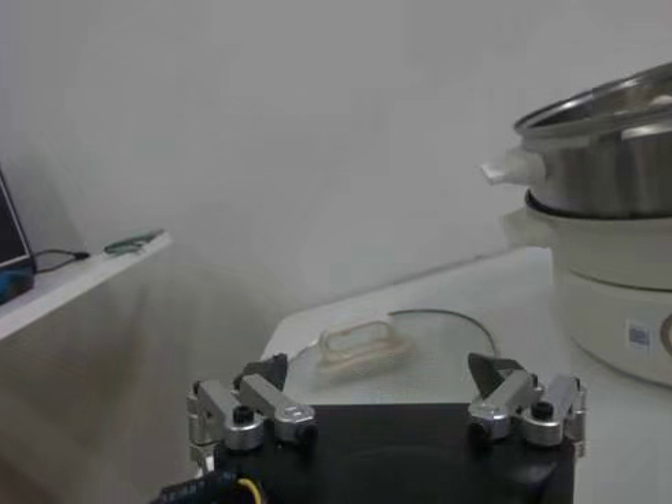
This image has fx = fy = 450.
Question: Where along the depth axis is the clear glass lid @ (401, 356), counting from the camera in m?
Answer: 0.529 m from the camera.

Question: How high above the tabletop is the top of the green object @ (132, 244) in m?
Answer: Its top is 0.214 m up.

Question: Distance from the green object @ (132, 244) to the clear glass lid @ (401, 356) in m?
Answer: 0.380 m

